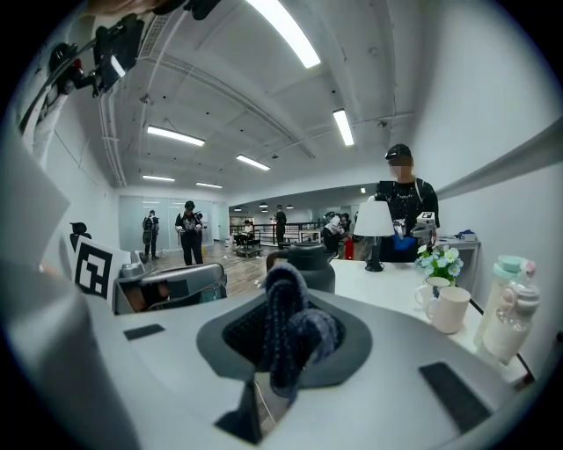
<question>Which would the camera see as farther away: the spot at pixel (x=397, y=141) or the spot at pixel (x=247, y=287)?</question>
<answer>the spot at pixel (x=397, y=141)</answer>
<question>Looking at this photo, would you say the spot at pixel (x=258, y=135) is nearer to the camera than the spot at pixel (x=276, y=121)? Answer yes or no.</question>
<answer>no</answer>
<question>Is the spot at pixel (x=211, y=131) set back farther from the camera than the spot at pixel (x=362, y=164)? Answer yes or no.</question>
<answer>no</answer>
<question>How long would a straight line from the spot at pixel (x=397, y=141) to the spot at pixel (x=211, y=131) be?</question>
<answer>17.3 feet</answer>
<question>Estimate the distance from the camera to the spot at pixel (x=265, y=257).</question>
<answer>12.7 feet</answer>
